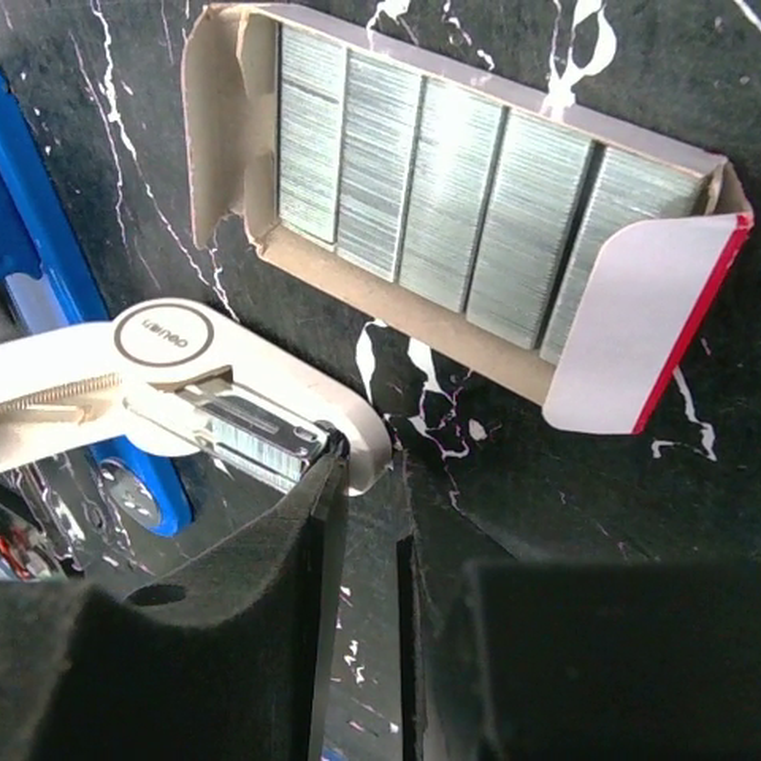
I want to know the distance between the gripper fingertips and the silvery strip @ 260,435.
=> 2.4 cm
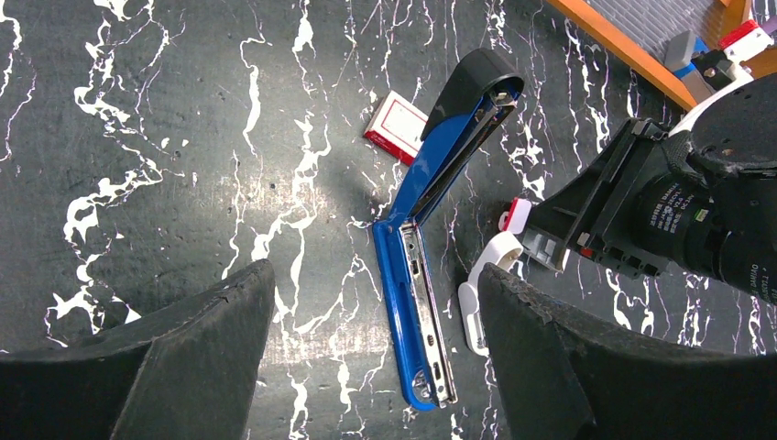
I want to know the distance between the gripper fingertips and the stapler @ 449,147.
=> 9.3 cm
